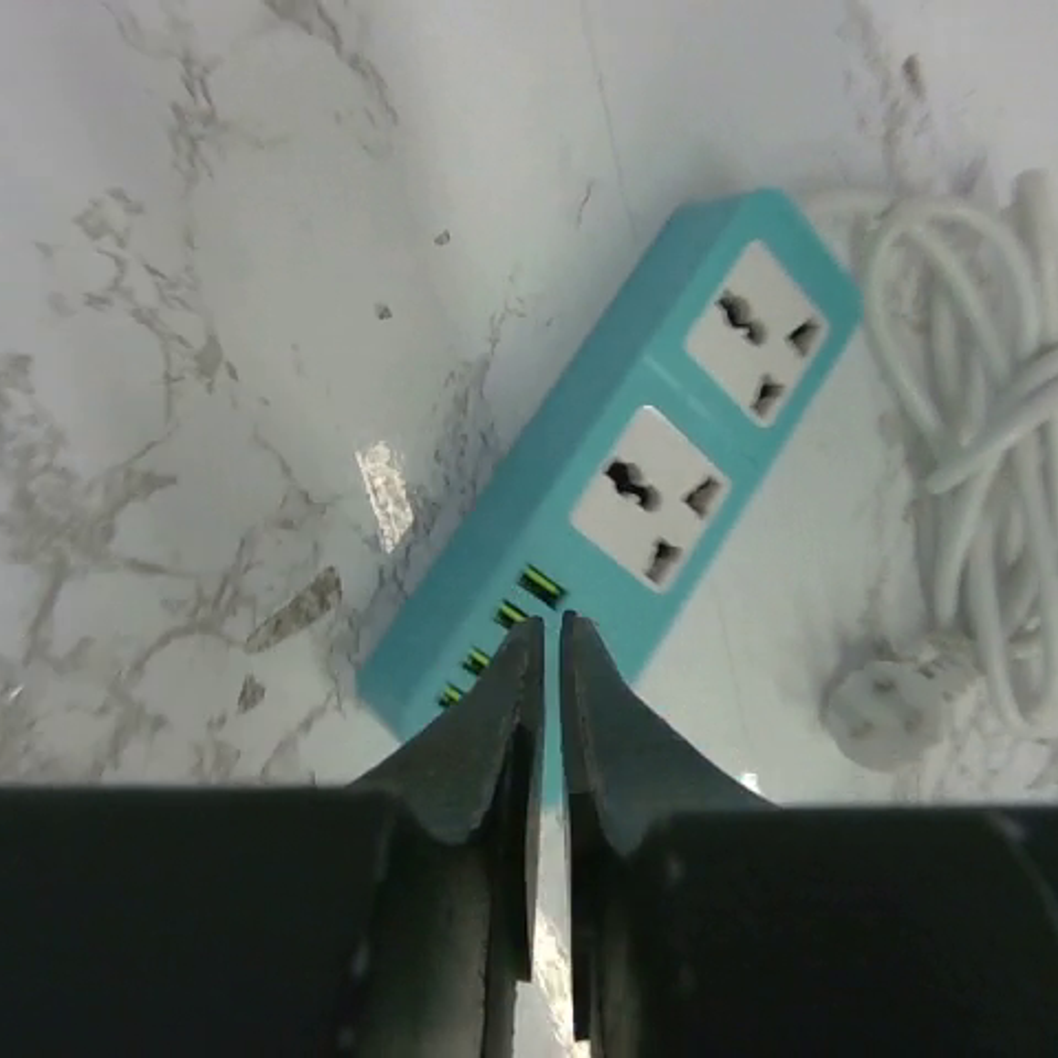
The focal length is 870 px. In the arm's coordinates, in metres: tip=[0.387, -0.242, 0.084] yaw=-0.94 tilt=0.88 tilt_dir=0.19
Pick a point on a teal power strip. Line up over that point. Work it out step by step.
Teal power strip: pixel (631, 472)
Going straight down, the gripper lands at: (451, 595)
Error right in the picture ~ 0.041 m
Error up in the picture ~ 0.027 m
Picture right, in the arm's axes = (cos(yaw), sin(yaw)) = (cos(-0.94), sin(-0.94)) = (0.590, -0.808)
Picture up, in the arm's axes = (-sin(yaw), cos(yaw)) = (0.808, 0.590)
Move = error right * picture right + error up * picture up = 0.041 * (0.590, -0.808) + 0.027 * (0.808, 0.590) = (0.046, -0.017) m
Goal = tip + move = (0.387, -0.242) + (0.046, -0.017) = (0.433, -0.259) m
Distance to move = sqrt(0.046**2 + (-0.017)**2) = 0.049 m
Lined up to begin with (within 0.02 m)? 0.049 >= 0.02, so no
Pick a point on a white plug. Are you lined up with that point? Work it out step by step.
White plug: pixel (891, 706)
Going straight down, the gripper lands at: (451, 595)
Error right in the picture ~ 0.144 m
Error up in the picture ~ -0.048 m
Picture right, in the arm's axes = (cos(yaw), sin(yaw)) = (cos(-0.94), sin(-0.94)) = (0.590, -0.808)
Picture up, in the arm's axes = (-sin(yaw), cos(yaw)) = (0.808, 0.590)
Move = error right * picture right + error up * picture up = 0.144 * (0.590, -0.808) + (-0.048) * (0.808, 0.590) = (0.046, -0.145) m
Goal = tip + move = (0.387, -0.242) + (0.046, -0.145) = (0.433, -0.387) m
Distance to move = sqrt(0.046**2 + (-0.145)**2) = 0.152 m
Lined up (within 0.02 m)? 0.152 >= 0.02, so no
